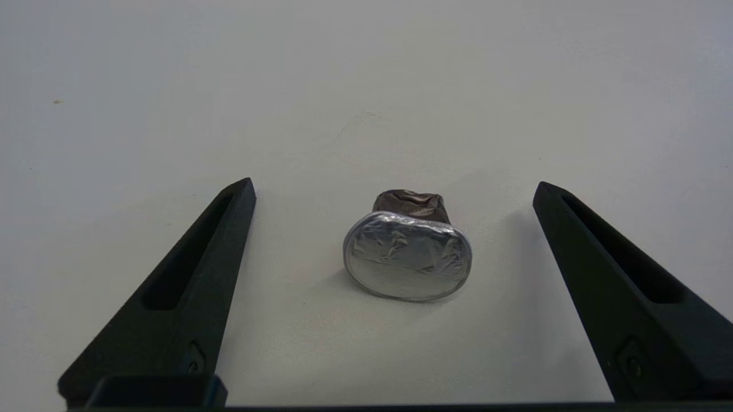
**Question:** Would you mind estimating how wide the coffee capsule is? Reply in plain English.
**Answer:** I'd put it at 1.4 inches.

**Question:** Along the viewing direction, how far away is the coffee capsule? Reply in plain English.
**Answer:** 4.0 inches or so.

